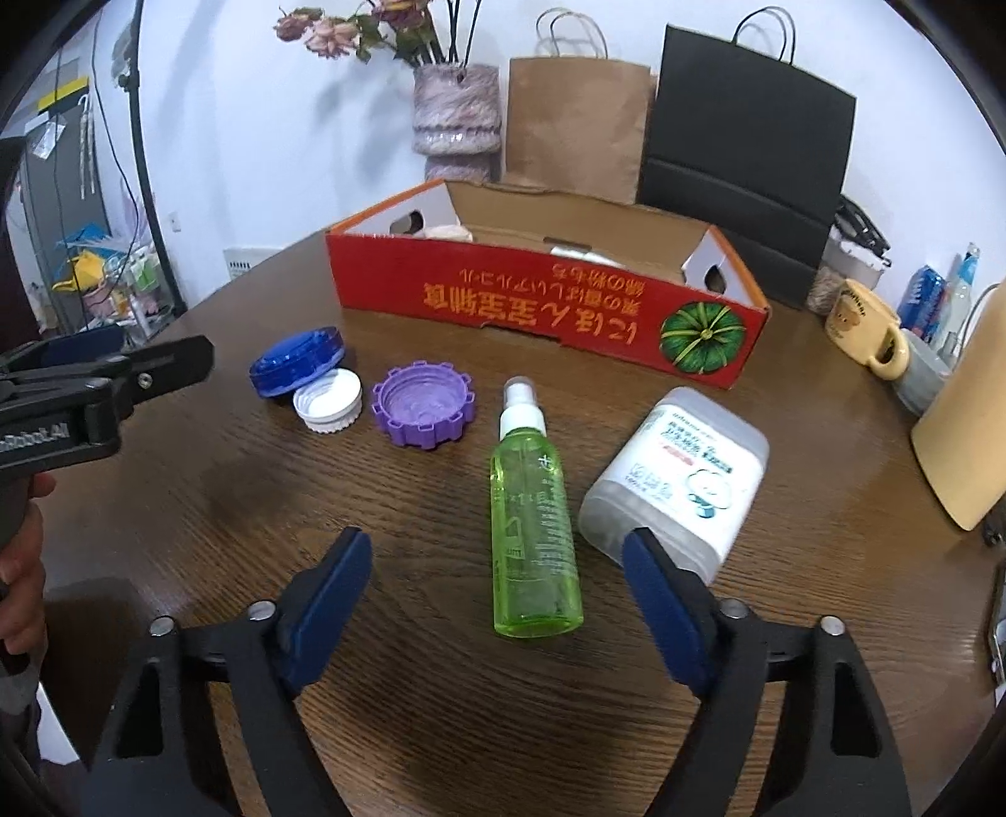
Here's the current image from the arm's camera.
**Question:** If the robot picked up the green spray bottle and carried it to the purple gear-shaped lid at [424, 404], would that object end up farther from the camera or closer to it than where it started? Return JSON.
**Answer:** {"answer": "farther"}

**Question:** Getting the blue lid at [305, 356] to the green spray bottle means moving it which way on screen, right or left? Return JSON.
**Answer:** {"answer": "right"}

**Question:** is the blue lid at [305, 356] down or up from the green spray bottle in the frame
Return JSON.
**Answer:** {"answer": "up"}

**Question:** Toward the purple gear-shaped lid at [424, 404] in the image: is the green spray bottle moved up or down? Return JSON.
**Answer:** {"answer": "up"}

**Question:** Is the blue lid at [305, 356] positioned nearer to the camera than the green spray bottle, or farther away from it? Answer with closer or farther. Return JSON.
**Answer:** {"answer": "farther"}

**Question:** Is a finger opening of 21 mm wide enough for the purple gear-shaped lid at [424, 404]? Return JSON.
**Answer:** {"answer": false}

